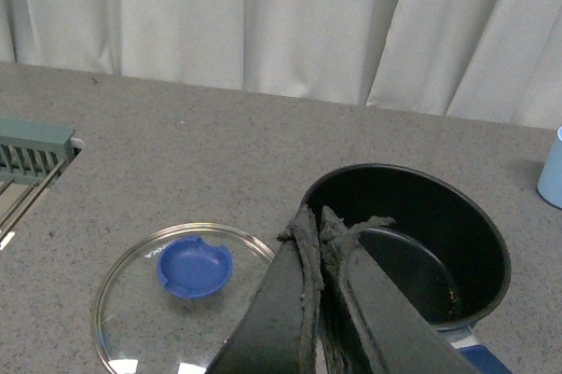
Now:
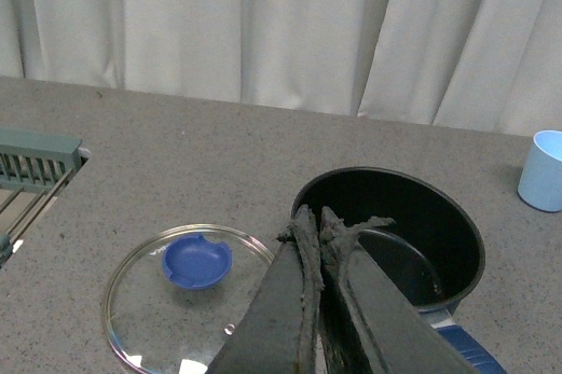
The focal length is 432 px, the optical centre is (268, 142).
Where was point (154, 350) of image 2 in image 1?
[148, 363]
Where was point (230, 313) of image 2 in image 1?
[230, 321]
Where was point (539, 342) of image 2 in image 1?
out of view
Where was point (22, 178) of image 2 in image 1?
[12, 169]
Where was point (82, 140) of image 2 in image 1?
[75, 130]
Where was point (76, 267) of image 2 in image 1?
[65, 269]
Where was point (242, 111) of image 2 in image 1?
[244, 100]
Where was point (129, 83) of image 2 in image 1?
[126, 69]
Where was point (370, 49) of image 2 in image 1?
[381, 34]
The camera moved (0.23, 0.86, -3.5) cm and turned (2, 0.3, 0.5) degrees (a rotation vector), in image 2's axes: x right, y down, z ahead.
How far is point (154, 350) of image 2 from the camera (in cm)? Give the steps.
Match in image 1: (148, 363)
Lens distortion: small
Corrected for the turn = (148, 363) rotated by (-2, -0.3, -0.5) degrees = (145, 384)
Shift in y = 384 − 350 = 34 px
Pixels from centre = 384 − 142 = 242 px
Depth = (focal length × move down − pixels from centre × move ahead) ÷ shift = (432 × 0.86 − 242 × (-3.5)) ÷ 34 = (371.52 − (-847)) ÷ 34 = 1218.52 ÷ 34 = 35.8 cm
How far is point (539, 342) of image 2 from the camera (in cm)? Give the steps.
Match in image 1: out of view, so can't triangulate
Estimated depth ≈ 38.9 cm
